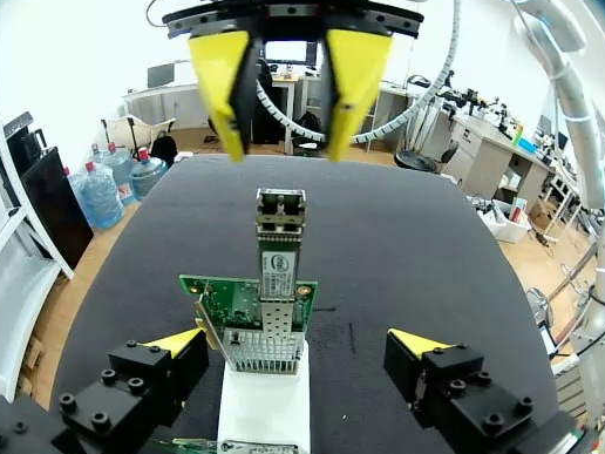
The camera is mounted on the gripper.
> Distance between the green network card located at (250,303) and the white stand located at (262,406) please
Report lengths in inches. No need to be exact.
5 in.
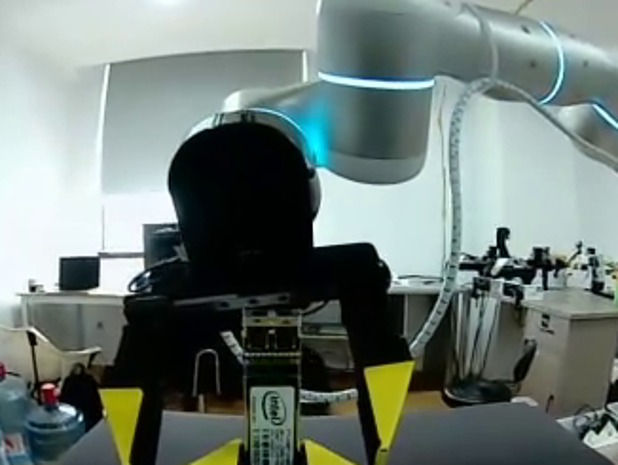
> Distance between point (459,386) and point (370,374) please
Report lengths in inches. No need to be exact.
67 in.
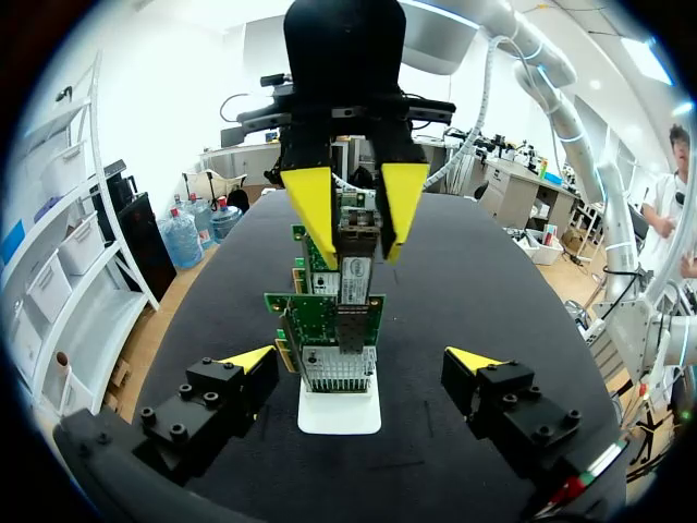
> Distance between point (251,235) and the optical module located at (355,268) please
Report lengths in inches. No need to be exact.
17 in.
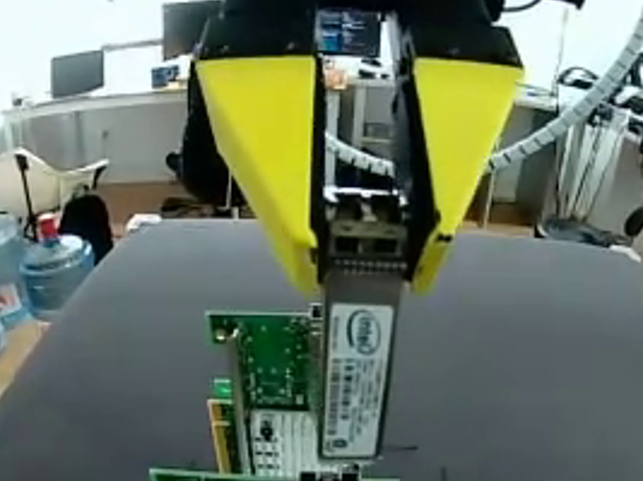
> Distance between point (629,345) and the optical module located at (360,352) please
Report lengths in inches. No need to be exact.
17 in.
